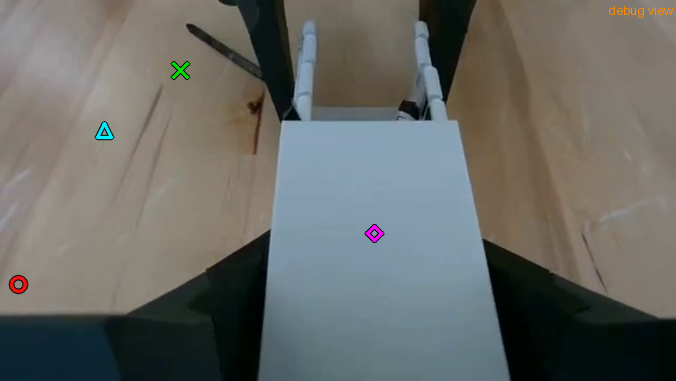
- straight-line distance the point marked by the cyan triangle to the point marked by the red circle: 70 mm
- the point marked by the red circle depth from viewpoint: 123 mm
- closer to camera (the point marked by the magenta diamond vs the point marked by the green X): the point marked by the magenta diamond
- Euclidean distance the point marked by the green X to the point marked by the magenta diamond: 149 mm
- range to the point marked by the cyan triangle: 156 mm
